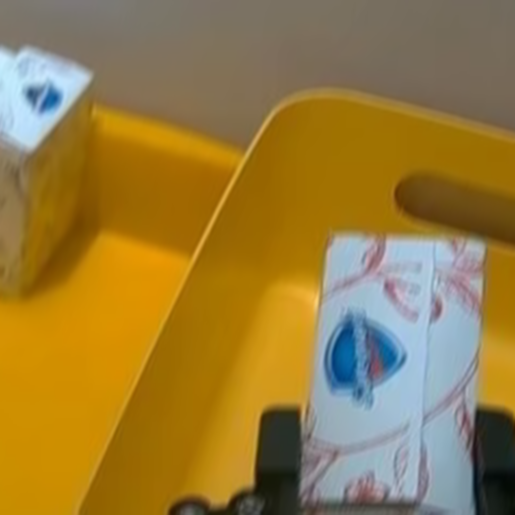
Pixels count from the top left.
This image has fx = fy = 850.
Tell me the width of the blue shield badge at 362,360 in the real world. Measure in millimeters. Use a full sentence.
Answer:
For the blue shield badge at 362,360, the width is 13 millimetres.
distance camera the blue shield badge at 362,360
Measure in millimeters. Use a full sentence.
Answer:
Along the camera's viewing axis, the blue shield badge at 362,360 is 165 millimetres out.
